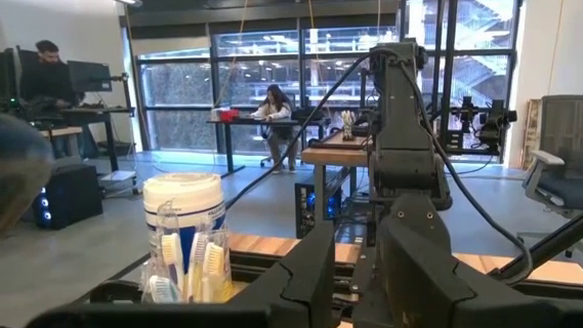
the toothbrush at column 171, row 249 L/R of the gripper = left
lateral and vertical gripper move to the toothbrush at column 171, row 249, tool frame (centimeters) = left 17, down 13
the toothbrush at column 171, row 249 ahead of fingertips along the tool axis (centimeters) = 18
